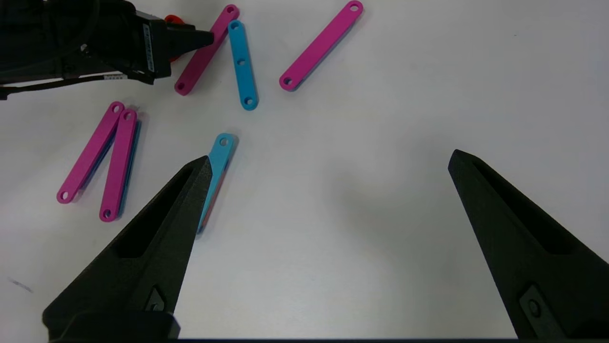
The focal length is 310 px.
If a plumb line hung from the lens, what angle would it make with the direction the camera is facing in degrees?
approx. 17 deg
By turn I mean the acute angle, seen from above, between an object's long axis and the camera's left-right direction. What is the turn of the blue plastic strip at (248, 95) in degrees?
approx. 78 deg
